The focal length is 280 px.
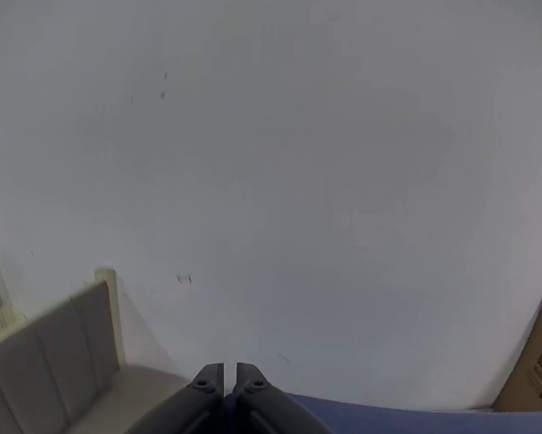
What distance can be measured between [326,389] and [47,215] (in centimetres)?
116.9

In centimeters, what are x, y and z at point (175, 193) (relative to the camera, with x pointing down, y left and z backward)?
(-6.9, 26.4, -74.9)

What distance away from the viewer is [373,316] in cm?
74.1

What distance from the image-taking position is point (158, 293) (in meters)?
0.806

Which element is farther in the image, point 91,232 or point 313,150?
point 91,232

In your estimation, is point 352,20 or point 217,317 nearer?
point 352,20

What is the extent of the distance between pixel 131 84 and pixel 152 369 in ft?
3.180

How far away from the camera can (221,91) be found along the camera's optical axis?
69.5cm

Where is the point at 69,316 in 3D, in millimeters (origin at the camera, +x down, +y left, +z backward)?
(261, 541, -588)

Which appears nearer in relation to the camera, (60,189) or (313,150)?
(313,150)

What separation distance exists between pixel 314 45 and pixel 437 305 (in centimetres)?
79.1

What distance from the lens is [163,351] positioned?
841 millimetres

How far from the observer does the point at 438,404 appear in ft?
2.473

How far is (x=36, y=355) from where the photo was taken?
1.478 ft

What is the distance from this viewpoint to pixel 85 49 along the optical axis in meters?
0.706

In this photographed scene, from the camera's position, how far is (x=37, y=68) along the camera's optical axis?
729mm

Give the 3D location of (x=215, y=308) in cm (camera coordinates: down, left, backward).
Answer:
(27.2, 16.4, -79.1)

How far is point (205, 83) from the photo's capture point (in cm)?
69.5

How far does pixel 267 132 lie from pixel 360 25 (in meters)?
0.403

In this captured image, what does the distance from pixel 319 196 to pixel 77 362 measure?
2.706ft

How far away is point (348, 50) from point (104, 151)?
0.760 meters
